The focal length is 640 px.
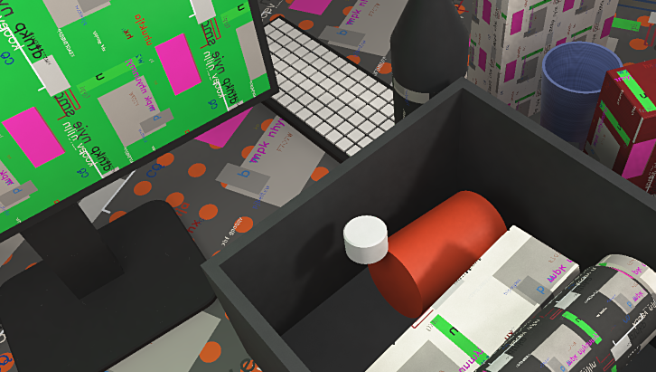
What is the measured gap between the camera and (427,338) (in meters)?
0.498

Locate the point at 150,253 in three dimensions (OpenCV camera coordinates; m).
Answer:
(-0.201, 0.077, 0.723)

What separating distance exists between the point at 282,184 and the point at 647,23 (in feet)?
1.779

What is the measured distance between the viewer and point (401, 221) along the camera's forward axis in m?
0.678

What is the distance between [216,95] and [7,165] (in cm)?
19.1

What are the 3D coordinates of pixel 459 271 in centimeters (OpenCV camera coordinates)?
(11.8, 7.6, 57.4)

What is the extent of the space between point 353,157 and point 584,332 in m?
0.235

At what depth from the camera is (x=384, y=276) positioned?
0.592m

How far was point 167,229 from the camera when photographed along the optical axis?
29.21 inches

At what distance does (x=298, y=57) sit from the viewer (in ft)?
2.936

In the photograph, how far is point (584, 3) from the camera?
2.263 ft

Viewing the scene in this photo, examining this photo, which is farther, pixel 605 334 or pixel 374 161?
pixel 374 161

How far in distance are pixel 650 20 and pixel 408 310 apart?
0.575 meters

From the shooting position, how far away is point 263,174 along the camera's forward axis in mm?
789

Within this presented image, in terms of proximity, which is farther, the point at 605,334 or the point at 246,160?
the point at 246,160

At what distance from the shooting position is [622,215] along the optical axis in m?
0.527

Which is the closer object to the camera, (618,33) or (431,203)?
(431,203)
